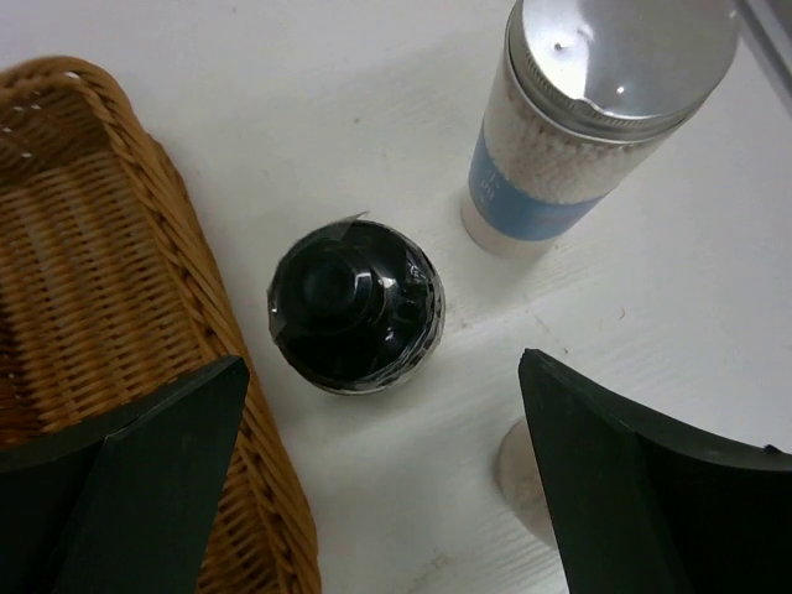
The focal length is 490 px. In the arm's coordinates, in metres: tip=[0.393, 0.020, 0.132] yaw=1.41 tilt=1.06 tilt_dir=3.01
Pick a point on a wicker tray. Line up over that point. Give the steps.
Wicker tray: pixel (114, 302)
Going straight down, the gripper lands at: (382, 364)
Offset right in the image ≈ -0.158 m
Offset up in the image ≈ 0.041 m
Image right, in the arm's axes = (cos(yaw), sin(yaw)) = (cos(1.41), sin(1.41)) = (0.160, 0.987)
Image up, in the arm's axes = (-sin(yaw), cos(yaw)) = (-0.987, 0.160)
Move = offset right · image right + offset up · image up = -0.158 · (0.160, 0.987) + 0.041 · (-0.987, 0.160) = (-0.066, -0.149) m
New position = tip + move = (0.393, 0.020) + (-0.066, -0.149) = (0.327, -0.129) m
Distance to move = √((-0.066)² + (-0.149)²) = 0.163 m
Already lined up (within 0.02 m)? 0.163 ≥ 0.02, so no
